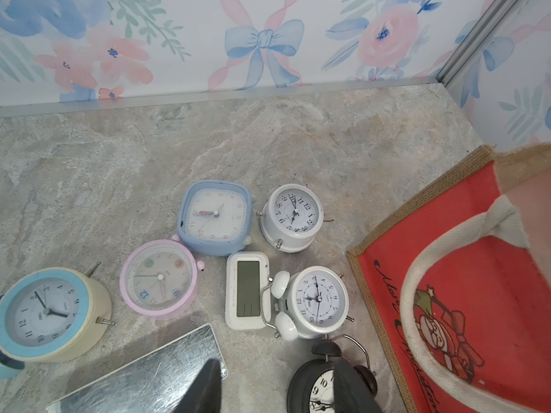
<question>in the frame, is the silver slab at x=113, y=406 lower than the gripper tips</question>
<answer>yes</answer>
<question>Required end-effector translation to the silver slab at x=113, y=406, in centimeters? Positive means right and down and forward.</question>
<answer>-16.5, +18.5, +9.3</answer>
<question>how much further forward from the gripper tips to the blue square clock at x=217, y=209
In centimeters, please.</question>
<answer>26.3</answer>
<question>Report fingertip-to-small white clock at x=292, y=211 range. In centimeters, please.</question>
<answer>29.3</answer>
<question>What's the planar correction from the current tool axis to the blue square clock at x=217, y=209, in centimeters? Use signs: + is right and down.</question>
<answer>-8.7, +6.7</answer>
